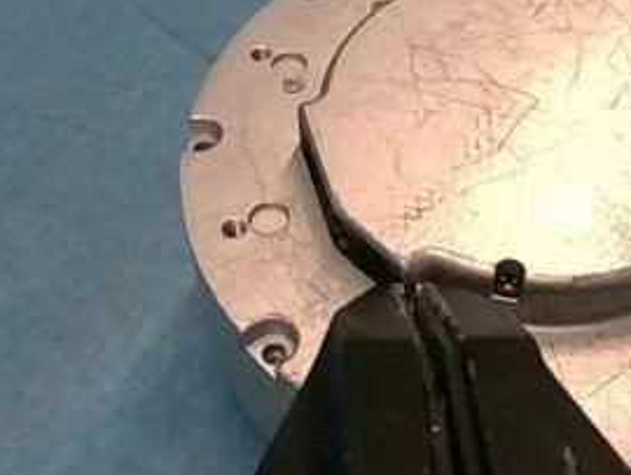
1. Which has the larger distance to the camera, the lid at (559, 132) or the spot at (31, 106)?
The spot at (31, 106).
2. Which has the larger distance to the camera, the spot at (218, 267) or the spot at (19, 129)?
The spot at (19, 129).
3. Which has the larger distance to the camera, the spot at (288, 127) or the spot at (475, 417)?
The spot at (288, 127).
